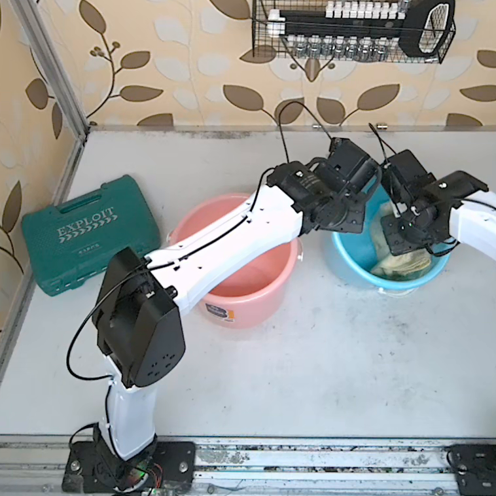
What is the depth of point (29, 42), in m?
1.034
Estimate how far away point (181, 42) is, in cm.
106.9
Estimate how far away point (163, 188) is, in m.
1.105
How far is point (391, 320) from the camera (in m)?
0.911
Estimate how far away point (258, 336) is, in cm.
89.2
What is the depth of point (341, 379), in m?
0.843
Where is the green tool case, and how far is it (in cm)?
(70, 243), 96.2 cm
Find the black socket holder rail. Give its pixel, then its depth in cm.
(369, 30), 87.1 cm
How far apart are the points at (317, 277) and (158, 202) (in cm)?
39.3
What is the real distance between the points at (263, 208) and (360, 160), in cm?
15.4
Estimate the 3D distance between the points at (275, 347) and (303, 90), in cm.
60.2
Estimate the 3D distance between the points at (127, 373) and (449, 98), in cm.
98.5
